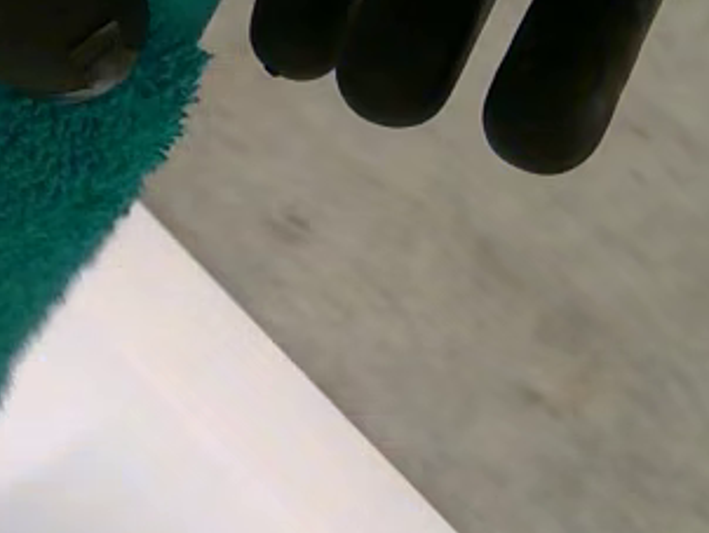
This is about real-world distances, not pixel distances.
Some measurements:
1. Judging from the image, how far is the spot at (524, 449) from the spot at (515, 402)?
The distance from the spot at (524, 449) to the spot at (515, 402) is 32 mm.
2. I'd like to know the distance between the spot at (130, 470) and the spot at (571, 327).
The distance separating the spot at (130, 470) and the spot at (571, 327) is roughly 318 mm.
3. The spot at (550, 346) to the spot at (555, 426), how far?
The segment joining the spot at (550, 346) and the spot at (555, 426) has a length of 54 mm.
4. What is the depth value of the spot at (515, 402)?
The distance between the lens and the spot at (515, 402) is 660 mm.
